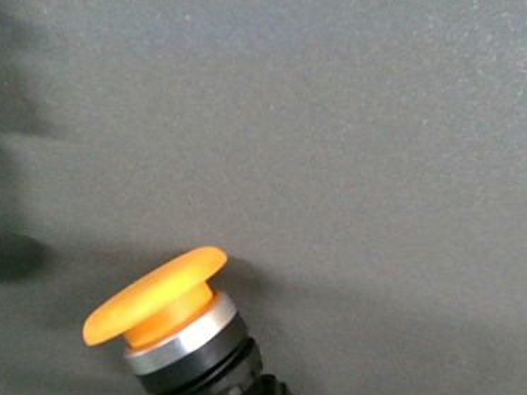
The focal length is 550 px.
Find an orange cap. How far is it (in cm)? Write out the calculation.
Pixel: (172, 297)
Opposite edges: (92, 345), (221, 268)
Size in pixels = √((221 − 92)² + (345 − 268)²) = 150 px
Actual size ≈ 3.5 cm
Depth = focal length × actual size / size in pixels = 550 × 3.5 / 150 = 12.8 cm
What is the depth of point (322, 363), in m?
0.16
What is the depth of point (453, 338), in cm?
15.9
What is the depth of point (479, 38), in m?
0.14
